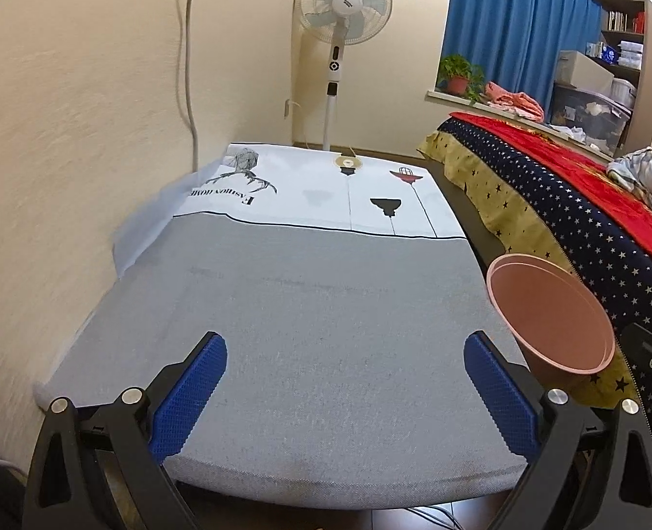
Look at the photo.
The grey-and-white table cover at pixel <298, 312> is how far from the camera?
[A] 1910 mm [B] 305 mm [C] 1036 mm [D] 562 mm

[B]

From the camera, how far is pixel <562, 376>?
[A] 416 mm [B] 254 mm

[B]

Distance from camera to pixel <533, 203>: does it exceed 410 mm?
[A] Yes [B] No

[A]

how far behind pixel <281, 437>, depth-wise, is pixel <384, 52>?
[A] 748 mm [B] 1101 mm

[B]

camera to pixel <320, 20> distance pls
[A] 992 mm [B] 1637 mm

[A]

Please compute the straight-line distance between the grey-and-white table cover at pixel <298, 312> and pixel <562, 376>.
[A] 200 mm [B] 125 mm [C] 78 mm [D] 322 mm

[D]

